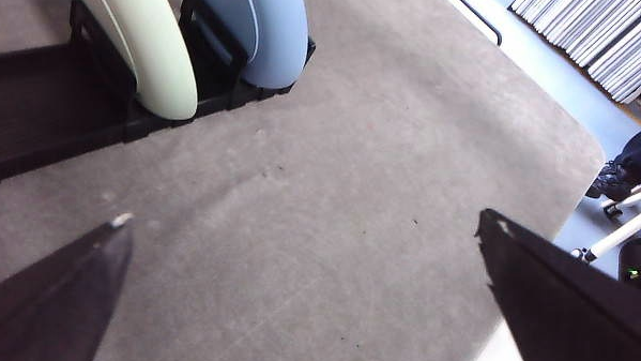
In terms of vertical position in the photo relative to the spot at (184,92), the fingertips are further down.
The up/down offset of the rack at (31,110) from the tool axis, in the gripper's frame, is 7.7 cm down.
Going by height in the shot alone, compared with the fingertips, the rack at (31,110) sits higher.
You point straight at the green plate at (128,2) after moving 11.9 cm to the left and 2.4 cm up.
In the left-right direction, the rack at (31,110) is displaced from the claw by 23.7 cm to the left.
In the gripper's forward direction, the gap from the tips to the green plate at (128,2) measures 22.3 cm.
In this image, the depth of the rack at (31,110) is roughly 42.0 cm.
